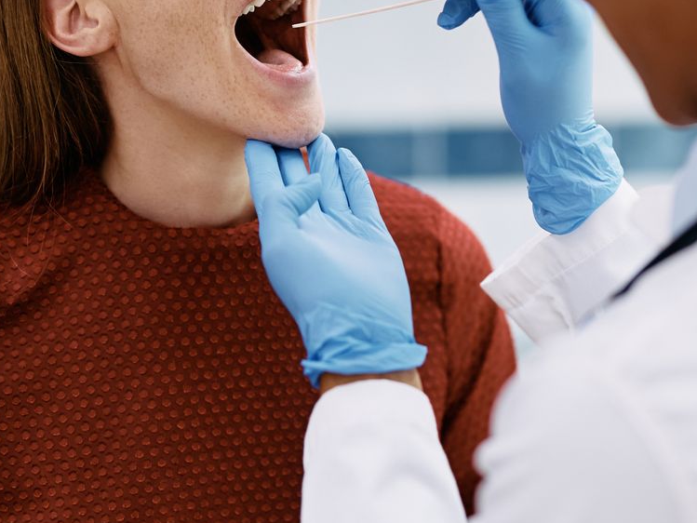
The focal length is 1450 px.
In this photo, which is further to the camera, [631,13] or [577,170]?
[577,170]

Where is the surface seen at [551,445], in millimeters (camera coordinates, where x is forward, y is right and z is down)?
(754, 106, 96)

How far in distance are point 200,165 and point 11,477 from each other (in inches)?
13.3

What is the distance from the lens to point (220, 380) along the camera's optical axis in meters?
1.39

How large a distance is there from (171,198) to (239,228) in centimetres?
7

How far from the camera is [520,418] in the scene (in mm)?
778

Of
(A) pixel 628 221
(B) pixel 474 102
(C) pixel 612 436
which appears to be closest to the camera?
(C) pixel 612 436

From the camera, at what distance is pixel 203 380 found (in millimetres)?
1385

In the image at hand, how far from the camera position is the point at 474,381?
1.50 m

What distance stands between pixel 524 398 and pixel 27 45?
0.80 metres

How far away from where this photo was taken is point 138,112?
4.71 feet

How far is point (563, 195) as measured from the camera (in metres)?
1.36

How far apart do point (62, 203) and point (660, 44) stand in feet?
2.42

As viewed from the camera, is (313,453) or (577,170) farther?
(577,170)

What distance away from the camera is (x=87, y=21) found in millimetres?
1415

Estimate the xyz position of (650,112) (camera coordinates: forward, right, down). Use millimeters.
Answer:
(2629, 555, -276)

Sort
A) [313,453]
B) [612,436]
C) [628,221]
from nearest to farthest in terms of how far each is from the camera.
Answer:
[612,436]
[313,453]
[628,221]

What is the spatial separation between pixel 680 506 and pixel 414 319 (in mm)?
718

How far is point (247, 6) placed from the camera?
1.40 metres

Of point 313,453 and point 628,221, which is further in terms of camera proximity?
point 628,221

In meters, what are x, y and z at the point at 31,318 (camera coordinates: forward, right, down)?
(1.37, -0.28, 0.05)

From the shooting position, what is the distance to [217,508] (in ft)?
4.46

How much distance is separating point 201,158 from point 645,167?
1.45 meters
